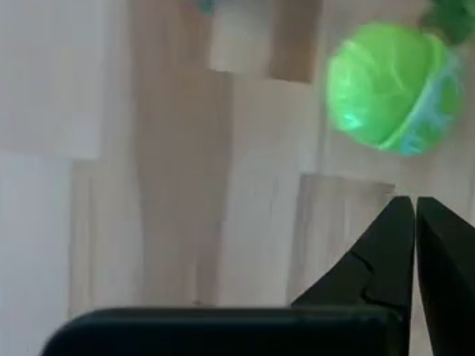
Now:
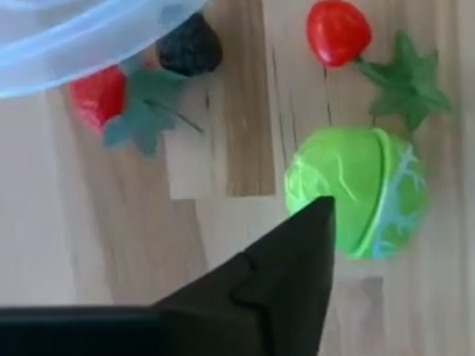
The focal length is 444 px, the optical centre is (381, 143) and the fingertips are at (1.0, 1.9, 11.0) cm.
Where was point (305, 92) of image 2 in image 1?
out of view
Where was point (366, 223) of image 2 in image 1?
[402, 115]
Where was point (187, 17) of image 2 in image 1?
out of view
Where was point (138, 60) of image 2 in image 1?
out of view
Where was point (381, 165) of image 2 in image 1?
[427, 64]
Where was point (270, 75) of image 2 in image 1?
out of view
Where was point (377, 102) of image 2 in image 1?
[426, 15]
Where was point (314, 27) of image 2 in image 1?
out of view
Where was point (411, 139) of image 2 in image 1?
[454, 51]
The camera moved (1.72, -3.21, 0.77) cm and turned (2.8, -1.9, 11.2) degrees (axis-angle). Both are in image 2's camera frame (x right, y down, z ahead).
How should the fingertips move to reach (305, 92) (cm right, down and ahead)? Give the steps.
In image 1: out of view, so can't triangulate
Depth by eye ≈ 18.1 cm
Right of the camera = (x − centre x) × depth ÷ focal length = (305 − 381) × 18.1 ÷ 444 = -3.1 cm
Down from the camera = (y − centre y) × depth ÷ focal length = (92 − 143) × 18.1 ÷ 444 = -2.1 cm
From the fingertips = (right, down, depth) − fingertips = (-3.1, -2.1, 18.1) − (1.0, 1.9, 11.0) = (-4.1, -4.0, 7.1) cm
Between the fingers? no
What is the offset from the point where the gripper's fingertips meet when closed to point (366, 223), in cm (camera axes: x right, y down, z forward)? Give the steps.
In image 1: (402, 115)
Lens distortion: small
Corrected for the turn = (402, 115) rotated by (-2.8, 1.9, -11.2) degrees = (413, 132)
Shift in y = 132 − 223 = -91 px
Pixels from centre = 132 − 143 = -11 px
Depth = (focal length × move down − pixels from centre × move ahead) ÷ shift = (444 × (-3.21) − (-11) × 0.77) ÷ (-91) = (-1425.24 − (-8.47)) ÷ (-91) = -1416.77 ÷ (-91) = 15.6 cm
Right of the camera = (x − centre x) × depth ÷ focal length = (366 − 381) × 15.6 ÷ 444 = -0.5 cm
Down from the camera = (y − centre y) × depth ÷ focal length = (223 − 143) × 15.6 ÷ 444 = 2.8 cm
From the fingertips = (right, down, depth) − fingertips = (-0.5, 2.8, 15.6) − (1.0, 1.9, 11.0) = (-1.5, 0.9, 4.6) cm
Between the fingers? no
